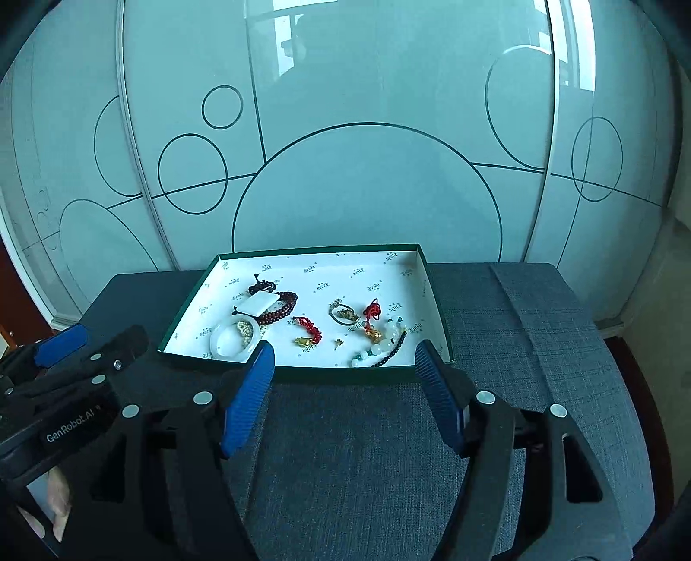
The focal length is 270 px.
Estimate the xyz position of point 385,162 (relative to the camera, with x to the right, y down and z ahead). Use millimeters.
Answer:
(59, -171, 357)

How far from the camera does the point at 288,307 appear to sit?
1.105 ft

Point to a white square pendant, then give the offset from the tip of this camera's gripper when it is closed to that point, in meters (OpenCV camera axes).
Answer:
[259,305], offset (-0.112, -0.004, 0.202)

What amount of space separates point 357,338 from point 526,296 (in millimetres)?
263

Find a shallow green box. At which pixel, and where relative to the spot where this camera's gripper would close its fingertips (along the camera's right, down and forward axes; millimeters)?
(432,303), offset (106, -9, 186)

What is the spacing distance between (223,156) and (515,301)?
493 mm

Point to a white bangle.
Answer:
(218, 345)

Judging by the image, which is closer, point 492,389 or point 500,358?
point 492,389

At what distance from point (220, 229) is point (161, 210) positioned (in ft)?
0.461

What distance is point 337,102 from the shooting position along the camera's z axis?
0.998 ft

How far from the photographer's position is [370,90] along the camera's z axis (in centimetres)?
29.1

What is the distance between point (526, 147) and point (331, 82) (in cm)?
31.2

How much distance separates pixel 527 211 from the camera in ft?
1.248

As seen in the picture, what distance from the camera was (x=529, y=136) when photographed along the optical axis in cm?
29.7

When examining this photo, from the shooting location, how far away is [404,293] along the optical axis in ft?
1.180

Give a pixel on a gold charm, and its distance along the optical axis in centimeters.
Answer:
(304, 342), 30.1 centimeters

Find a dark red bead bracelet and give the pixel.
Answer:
(283, 309)

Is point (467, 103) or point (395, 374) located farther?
point (467, 103)

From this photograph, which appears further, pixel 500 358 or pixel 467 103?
pixel 467 103

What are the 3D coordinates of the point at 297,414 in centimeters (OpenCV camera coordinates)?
(-4.7, 13.2, 23.6)

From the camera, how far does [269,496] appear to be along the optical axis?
168mm

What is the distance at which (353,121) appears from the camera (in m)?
0.321
